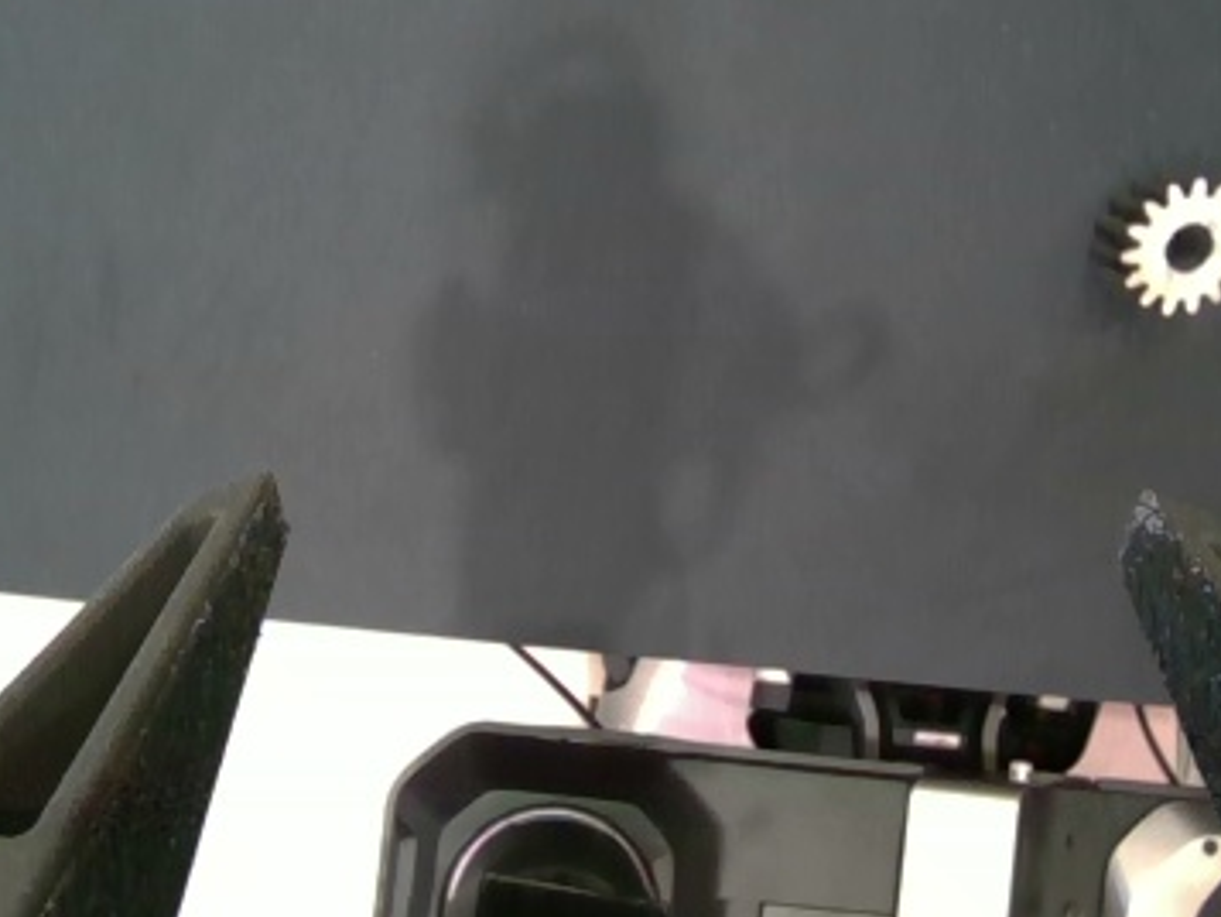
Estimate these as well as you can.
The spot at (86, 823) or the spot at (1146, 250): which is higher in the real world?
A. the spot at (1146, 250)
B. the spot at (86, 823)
B
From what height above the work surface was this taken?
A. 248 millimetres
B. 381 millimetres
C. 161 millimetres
B
